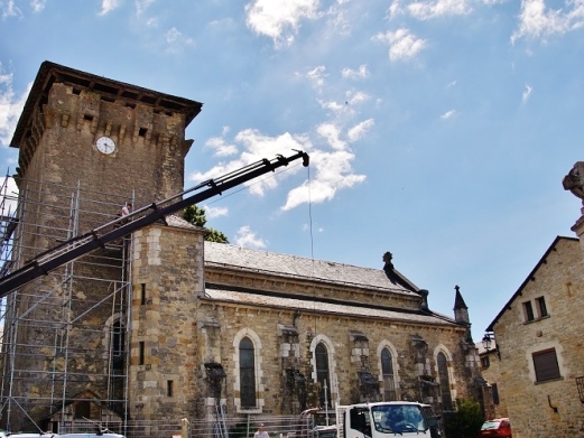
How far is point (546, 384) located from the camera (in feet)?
81.3

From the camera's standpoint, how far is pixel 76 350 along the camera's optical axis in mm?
21366

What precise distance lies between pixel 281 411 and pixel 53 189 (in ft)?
43.0

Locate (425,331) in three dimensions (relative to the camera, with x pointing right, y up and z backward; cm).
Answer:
(686, -580, -3030)

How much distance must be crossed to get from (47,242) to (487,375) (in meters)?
35.6

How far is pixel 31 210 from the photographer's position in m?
24.4

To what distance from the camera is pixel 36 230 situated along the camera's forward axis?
23.7 m

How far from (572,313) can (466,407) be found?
7.53 metres

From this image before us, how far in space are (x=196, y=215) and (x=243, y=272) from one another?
1244cm

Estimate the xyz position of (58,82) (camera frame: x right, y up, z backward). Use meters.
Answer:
(-10.19, 5.97, -24.81)

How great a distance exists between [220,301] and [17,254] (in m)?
8.71

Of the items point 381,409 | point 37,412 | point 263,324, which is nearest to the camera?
point 381,409

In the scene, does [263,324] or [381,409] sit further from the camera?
[263,324]

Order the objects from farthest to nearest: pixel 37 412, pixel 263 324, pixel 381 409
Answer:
pixel 263 324 → pixel 37 412 → pixel 381 409

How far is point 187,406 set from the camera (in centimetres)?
2034

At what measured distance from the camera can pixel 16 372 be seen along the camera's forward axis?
68.4 feet

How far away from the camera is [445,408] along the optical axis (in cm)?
2922

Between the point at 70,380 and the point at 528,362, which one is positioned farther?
the point at 528,362

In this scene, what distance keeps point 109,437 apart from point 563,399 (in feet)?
63.5

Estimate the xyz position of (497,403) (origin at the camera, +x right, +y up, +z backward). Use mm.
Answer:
(15517, -14045, -44751)

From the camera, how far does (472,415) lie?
2861 cm

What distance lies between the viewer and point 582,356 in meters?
23.5
